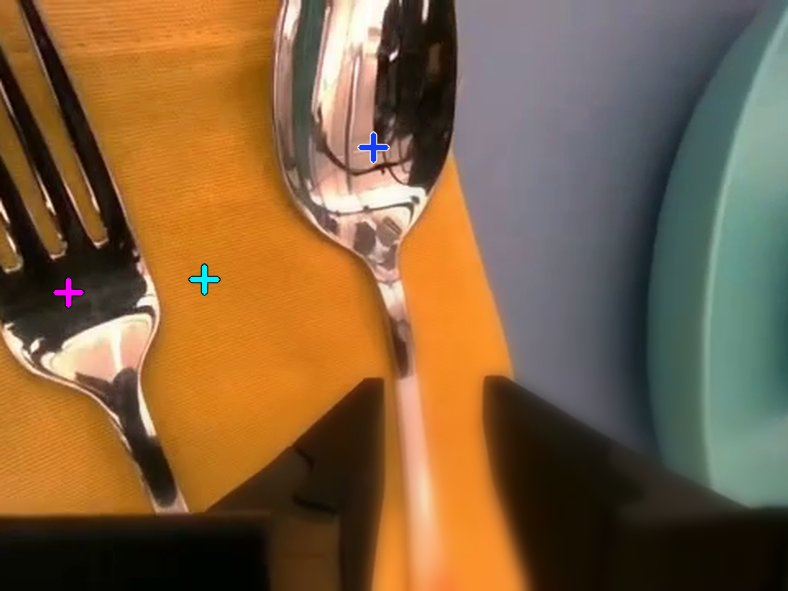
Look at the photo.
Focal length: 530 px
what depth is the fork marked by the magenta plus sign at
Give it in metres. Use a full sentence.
The fork marked by the magenta plus sign is at a depth of 0.095 meters.

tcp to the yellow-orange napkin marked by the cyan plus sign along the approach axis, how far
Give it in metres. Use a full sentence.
Along the tool axis, the yellow-orange napkin marked by the cyan plus sign sits beyond the tool tip by 0.008 meters.

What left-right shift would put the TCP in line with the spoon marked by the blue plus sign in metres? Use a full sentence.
I need to move sideways to line up with the spoon marked by the blue plus sign, and the move is 0.012 meters to the left.

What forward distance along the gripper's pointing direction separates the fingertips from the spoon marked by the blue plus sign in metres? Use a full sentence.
The approach-axis offset between the TCP and the spoon marked by the blue plus sign is 0.025 meters.

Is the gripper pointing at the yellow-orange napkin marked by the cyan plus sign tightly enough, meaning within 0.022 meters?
no

